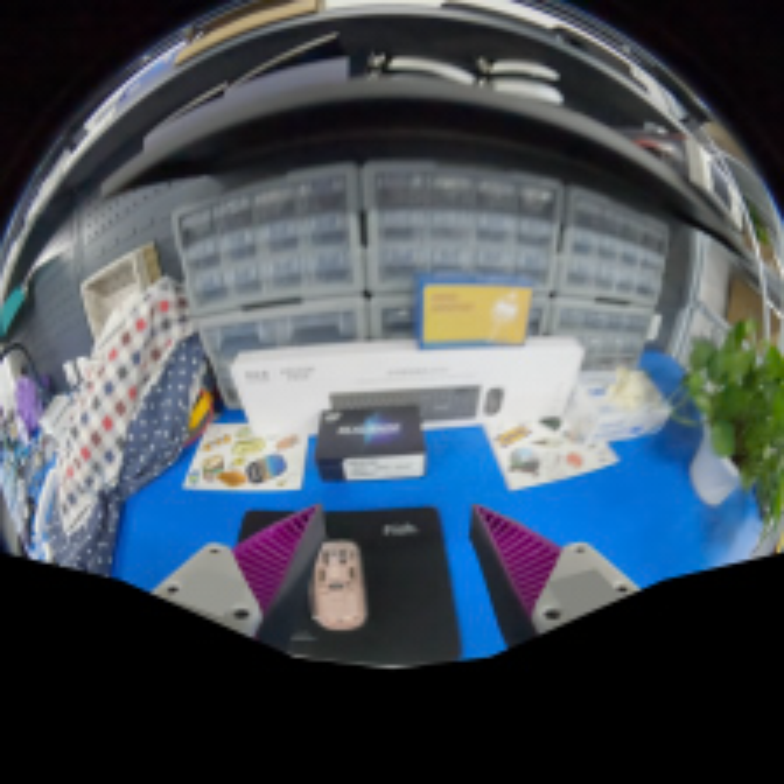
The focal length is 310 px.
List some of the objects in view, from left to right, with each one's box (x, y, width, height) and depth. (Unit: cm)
1. clear plastic drawer cabinet: [175, 164, 189, 151]; 36.2 cm
2. sticker sheet: [186, 424, 122, 66]; 44.4 cm
3. clear plastic drawer cabinet: [200, 298, 168, 112]; 43.7 cm
4. white keyboard box: [231, 336, 353, 98]; 43.0 cm
5. black mouse pad: [238, 508, 224, 157]; 28.4 cm
6. pink computer mouse: [312, 539, 56, 91]; 26.0 cm
7. black box: [315, 406, 112, 74]; 39.6 cm
8. clear plastic drawer cabinet: [364, 161, 200, 133]; 35.2 cm
9. clear plastic drawer cabinet: [368, 294, 182, 46]; 43.7 cm
10. yellow and blue box: [416, 273, 116, 77]; 36.8 cm
11. sticker sheet: [486, 420, 134, 70]; 42.7 cm
12. clear plastic drawer cabinet: [546, 298, 108, 73]; 47.3 cm
13. clear plastic drawer cabinet: [556, 189, 112, 115]; 37.3 cm

